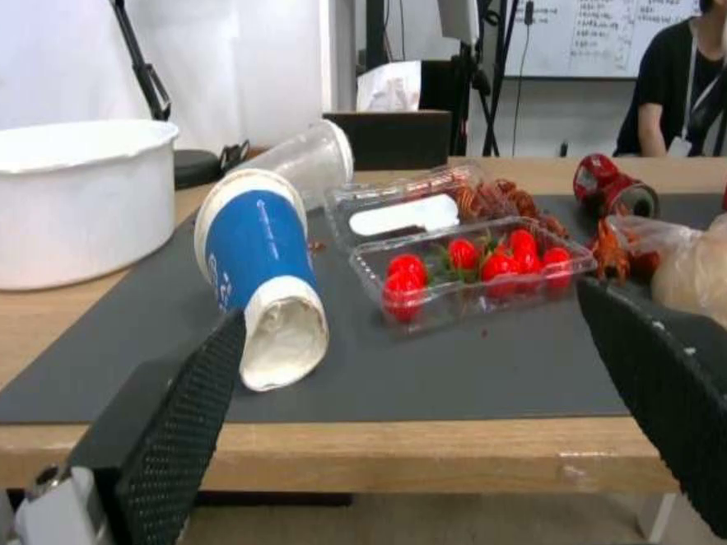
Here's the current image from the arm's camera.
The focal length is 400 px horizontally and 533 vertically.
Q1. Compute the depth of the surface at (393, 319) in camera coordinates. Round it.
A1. Its depth is about 31 centimetres.

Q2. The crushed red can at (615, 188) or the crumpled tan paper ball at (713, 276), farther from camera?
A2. That's the crushed red can.

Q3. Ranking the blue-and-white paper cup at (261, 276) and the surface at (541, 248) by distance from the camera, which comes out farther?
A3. The surface at (541, 248) is further away.

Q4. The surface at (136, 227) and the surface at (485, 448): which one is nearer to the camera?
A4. The surface at (485, 448), by the look of it.

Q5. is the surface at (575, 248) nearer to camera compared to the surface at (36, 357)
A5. No.

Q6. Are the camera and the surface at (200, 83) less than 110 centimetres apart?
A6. Yes.

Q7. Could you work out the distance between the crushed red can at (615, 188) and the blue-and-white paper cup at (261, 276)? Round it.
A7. My estimate is 40 centimetres.

